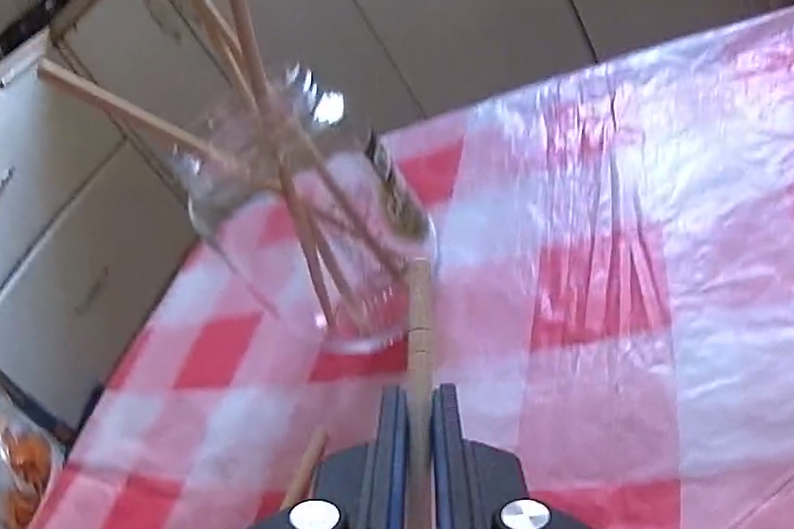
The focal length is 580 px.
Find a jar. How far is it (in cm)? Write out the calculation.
Position in the image: (371, 221)
Opposite edges: (242, 278), (385, 150)
Apparent size = √((385 − 242)² + (278 − 150)²) = 192 px
Actual size ≈ 8.0 cm
Depth = focal length × actual size / apparent size = 580 × 8.0 / 192 = 24.2 cm
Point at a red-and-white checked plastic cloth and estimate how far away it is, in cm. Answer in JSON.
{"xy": [748, 301], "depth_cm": 17.5}
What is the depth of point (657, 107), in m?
0.275
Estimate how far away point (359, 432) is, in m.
0.227
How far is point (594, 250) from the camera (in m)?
0.232
